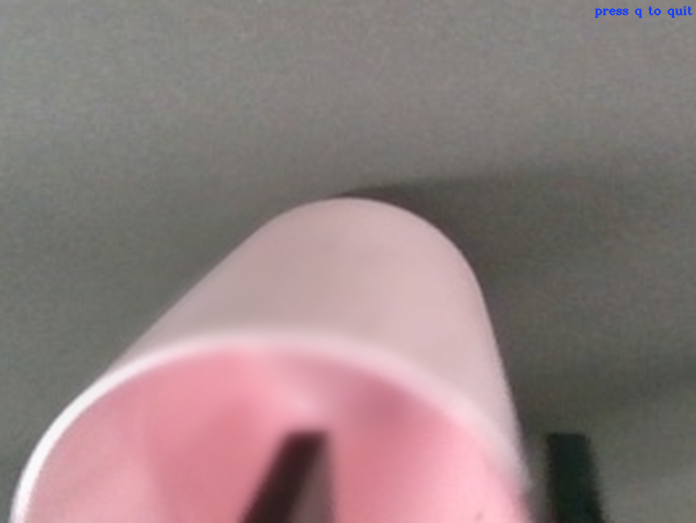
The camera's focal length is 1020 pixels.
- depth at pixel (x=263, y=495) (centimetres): 14.8
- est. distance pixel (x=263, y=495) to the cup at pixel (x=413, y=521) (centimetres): 4.7
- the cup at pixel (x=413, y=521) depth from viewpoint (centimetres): 18.6
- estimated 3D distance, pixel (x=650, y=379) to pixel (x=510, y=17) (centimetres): 8.4
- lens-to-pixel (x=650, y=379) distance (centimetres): 21.8
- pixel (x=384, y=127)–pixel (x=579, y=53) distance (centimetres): 4.2
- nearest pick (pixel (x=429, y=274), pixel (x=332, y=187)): pixel (x=429, y=274)
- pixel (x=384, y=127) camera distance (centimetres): 20.5
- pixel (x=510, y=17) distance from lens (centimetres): 19.5
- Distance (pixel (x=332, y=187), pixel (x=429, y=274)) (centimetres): 4.6
